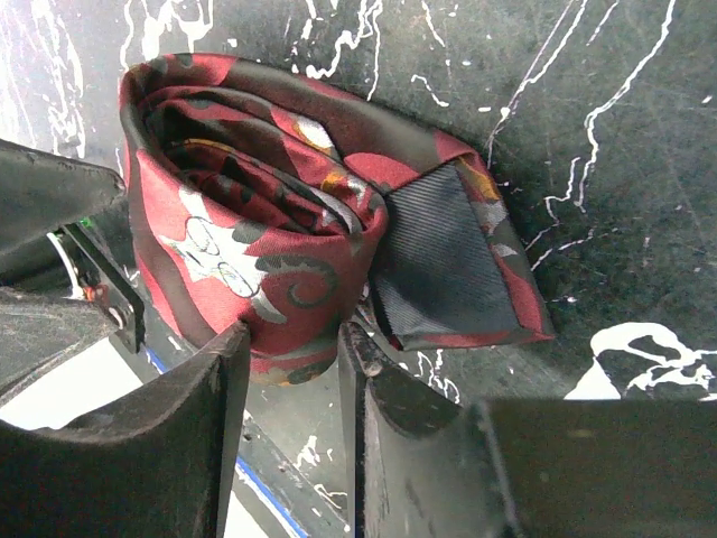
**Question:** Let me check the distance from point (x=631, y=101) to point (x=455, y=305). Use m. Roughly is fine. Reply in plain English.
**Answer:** Point (x=631, y=101) and point (x=455, y=305) are 0.07 m apart.

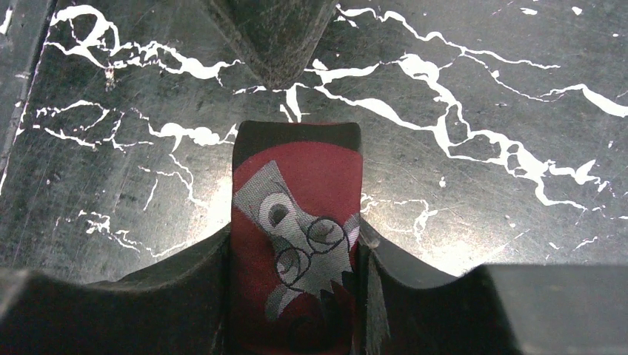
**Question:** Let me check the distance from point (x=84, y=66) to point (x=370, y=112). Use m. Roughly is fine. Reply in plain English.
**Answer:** Point (x=84, y=66) and point (x=370, y=112) are 0.14 m apart.

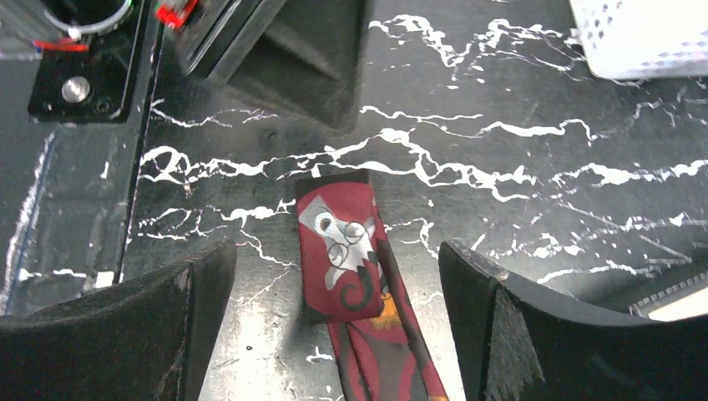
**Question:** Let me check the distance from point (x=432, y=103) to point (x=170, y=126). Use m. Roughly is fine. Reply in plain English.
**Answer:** Point (x=432, y=103) and point (x=170, y=126) are 0.20 m apart.

